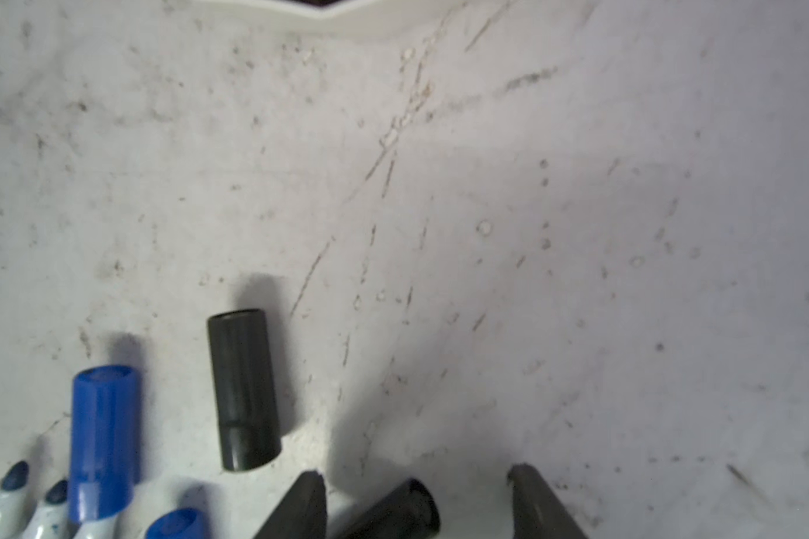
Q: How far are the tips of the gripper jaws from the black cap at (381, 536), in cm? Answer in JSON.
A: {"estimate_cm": 1.3}
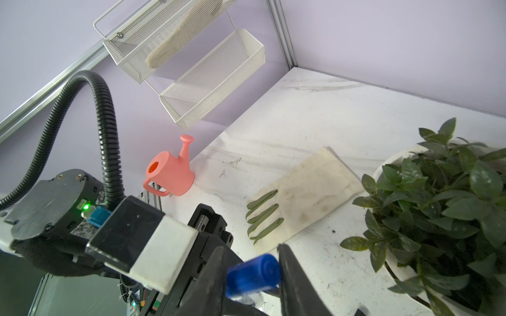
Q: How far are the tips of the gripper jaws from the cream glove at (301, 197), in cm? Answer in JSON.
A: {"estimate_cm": 31.3}
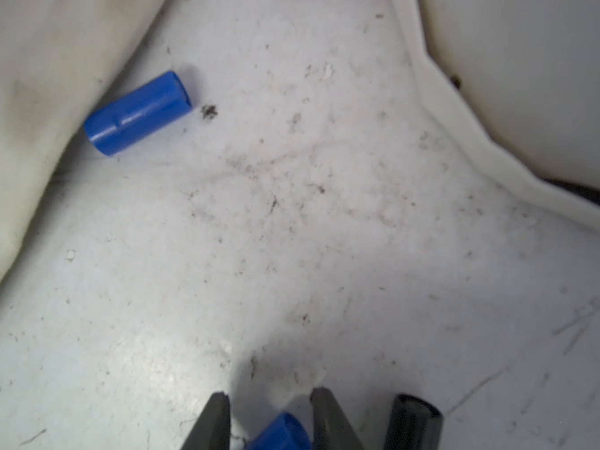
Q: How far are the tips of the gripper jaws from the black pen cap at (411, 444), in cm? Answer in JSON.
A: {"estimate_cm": 4.3}
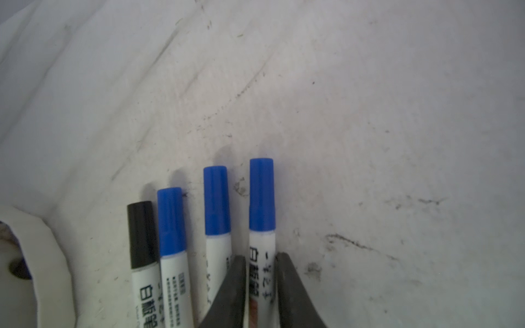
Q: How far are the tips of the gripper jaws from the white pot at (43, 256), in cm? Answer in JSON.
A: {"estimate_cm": 13.9}
